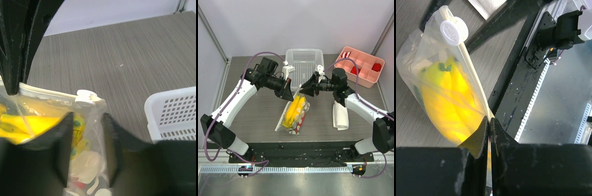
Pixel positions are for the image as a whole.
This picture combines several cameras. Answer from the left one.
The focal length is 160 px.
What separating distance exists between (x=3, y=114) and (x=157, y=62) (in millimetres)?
472

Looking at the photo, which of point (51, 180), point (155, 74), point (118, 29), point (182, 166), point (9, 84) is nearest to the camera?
point (182, 166)

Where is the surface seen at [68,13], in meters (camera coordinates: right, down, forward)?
(-0.125, -0.357, 0.667)

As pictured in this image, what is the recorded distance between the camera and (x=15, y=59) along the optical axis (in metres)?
0.13

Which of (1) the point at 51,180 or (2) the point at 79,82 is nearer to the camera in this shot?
(1) the point at 51,180

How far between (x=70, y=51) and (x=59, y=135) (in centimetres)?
53.1

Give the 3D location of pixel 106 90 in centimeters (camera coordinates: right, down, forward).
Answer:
(2.5, -2.1, 46.4)

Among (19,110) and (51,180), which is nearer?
(51,180)

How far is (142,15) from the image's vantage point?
73.2 cm

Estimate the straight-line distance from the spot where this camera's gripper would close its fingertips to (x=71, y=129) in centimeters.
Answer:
3.5

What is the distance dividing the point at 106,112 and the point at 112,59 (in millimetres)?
205

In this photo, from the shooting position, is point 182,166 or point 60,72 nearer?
point 182,166

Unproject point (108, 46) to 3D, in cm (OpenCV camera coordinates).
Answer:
(3.7, -18.4, 57.7)

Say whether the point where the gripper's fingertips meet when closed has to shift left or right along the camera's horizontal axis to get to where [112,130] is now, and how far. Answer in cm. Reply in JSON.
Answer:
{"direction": "right", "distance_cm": 1.8}

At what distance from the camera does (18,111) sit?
16.4cm

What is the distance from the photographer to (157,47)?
55.6 centimetres

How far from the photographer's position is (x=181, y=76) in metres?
0.48

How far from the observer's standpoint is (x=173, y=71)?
0.49 metres

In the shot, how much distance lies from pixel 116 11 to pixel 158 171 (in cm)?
77.3

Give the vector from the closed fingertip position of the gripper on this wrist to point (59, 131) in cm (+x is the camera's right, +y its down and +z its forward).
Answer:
(-1.5, 0.2, -5.3)

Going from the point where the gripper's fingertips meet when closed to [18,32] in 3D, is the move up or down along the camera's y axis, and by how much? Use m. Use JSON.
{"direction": "up", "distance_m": 0.068}

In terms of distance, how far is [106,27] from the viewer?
2.126 feet

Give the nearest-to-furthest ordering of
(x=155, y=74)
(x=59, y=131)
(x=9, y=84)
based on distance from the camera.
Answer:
(x=59, y=131), (x=9, y=84), (x=155, y=74)

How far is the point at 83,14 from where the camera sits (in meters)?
0.68

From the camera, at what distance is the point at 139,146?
0.240ft

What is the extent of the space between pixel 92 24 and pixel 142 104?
17.52 inches

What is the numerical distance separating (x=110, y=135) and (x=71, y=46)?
554 mm
